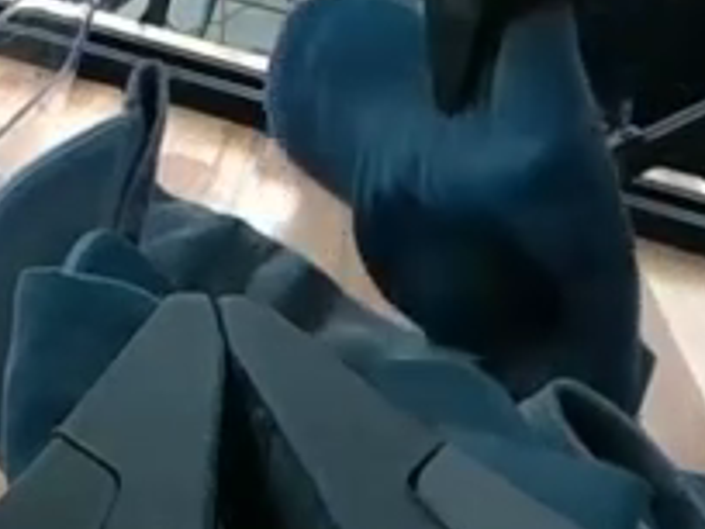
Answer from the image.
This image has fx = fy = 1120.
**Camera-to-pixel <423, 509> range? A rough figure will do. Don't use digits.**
Sixty-nine millimetres

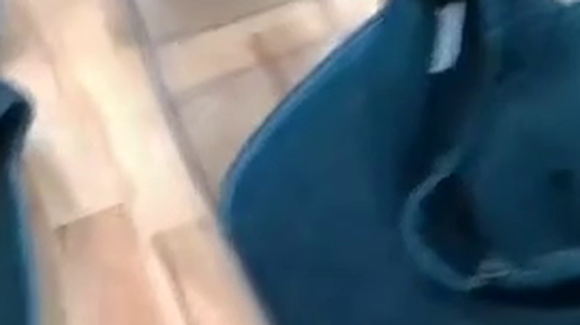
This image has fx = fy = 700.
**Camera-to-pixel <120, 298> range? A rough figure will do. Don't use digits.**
Three hundred twenty-five millimetres

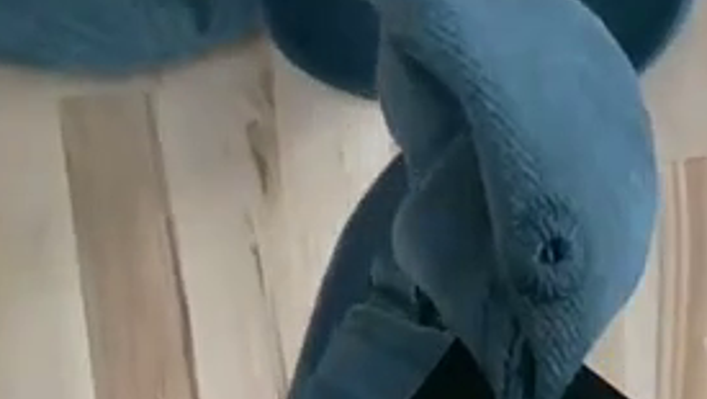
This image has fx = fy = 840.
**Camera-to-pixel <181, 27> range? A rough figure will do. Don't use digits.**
Three hundred twenty-nine millimetres

